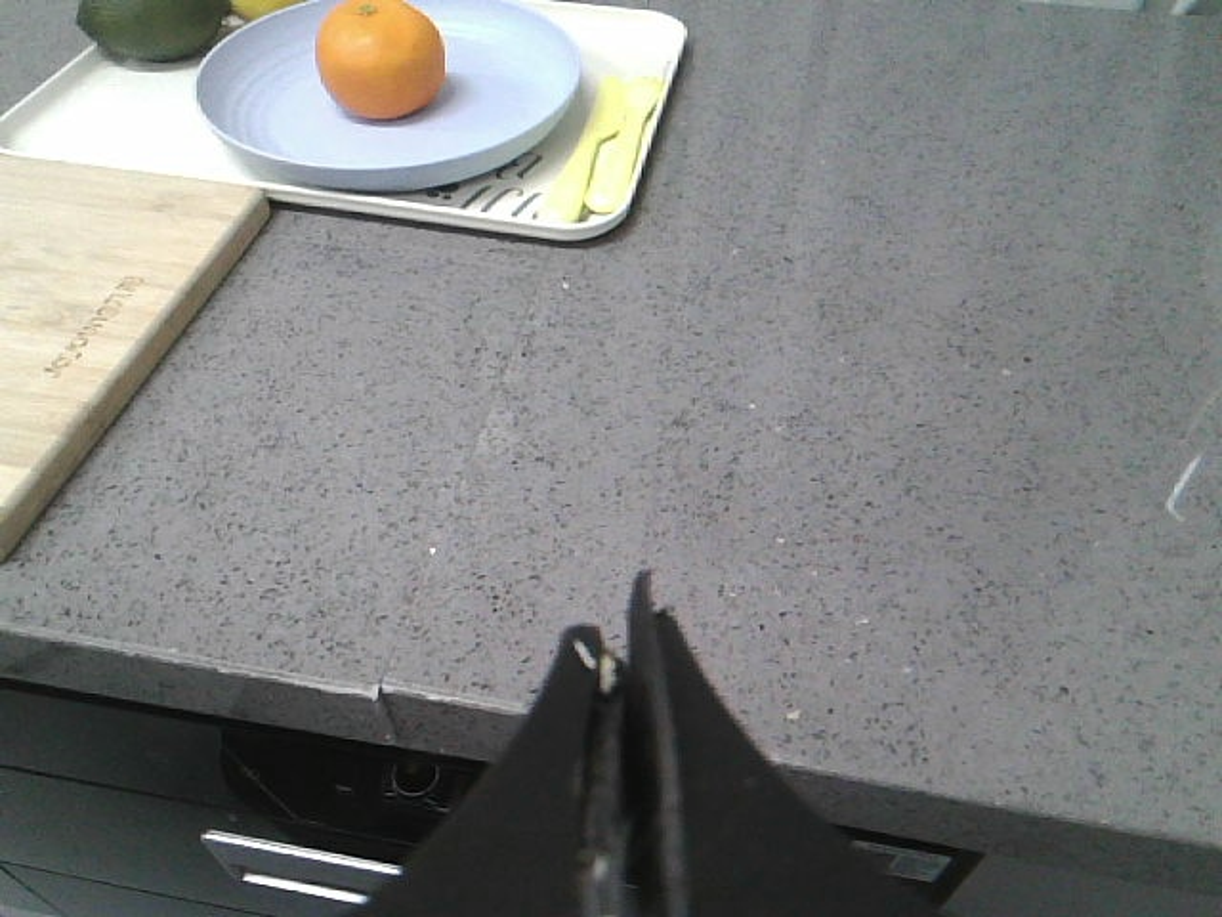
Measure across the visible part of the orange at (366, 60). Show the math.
Actual size ≈ 7.2 cm
Edges: (316, 60), (443, 60)
Size in pixels = 443 - 316 = 127 px
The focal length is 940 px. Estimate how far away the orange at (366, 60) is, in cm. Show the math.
Distance from the camera = focal length * actual size / size in pixels = 940 * 7.2 / 127 = 53.3 cm
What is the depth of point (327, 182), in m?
0.497
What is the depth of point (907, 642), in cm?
33.4
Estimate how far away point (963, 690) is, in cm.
32.2
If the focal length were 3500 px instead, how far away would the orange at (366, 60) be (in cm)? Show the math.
Distance from the camera = focal length * actual size / size in pixels = 3500 * 7.2 / 127 = 198.4 cm
